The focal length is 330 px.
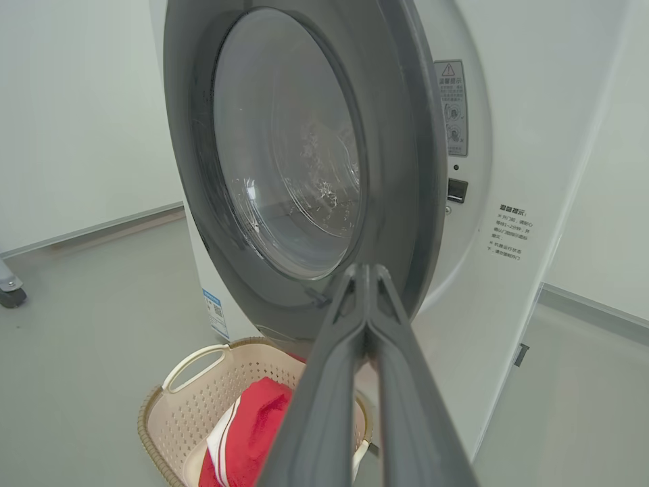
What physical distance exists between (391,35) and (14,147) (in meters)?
1.232

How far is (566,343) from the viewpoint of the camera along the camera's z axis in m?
0.762

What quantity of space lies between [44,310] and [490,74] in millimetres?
1162

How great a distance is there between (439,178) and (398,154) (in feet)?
0.111

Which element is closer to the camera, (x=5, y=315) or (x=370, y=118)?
(x=370, y=118)

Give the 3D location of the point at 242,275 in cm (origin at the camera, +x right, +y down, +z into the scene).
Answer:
(-12.6, 5.0, 51.9)

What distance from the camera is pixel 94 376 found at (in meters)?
0.711

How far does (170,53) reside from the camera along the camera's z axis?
47.0cm

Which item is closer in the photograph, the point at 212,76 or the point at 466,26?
the point at 466,26

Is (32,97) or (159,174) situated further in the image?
(159,174)

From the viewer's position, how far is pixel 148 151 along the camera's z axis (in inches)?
52.00

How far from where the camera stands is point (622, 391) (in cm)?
61.7

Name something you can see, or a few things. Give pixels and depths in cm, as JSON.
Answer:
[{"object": "ajar washing machine door", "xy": [405, 176], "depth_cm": 23.4}]

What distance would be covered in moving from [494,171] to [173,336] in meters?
0.808

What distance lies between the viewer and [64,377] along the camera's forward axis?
709mm

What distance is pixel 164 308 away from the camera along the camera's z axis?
93.2cm

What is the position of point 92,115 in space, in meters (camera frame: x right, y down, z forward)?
(-0.750, -0.414, 1.148)

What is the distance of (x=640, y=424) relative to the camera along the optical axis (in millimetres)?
545
